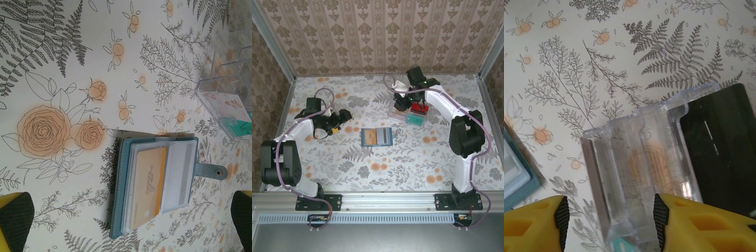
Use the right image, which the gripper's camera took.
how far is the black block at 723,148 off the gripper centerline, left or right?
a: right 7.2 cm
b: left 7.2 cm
a
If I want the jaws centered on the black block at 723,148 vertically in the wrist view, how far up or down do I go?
up 0.4 cm
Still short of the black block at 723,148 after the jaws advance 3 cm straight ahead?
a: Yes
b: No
a
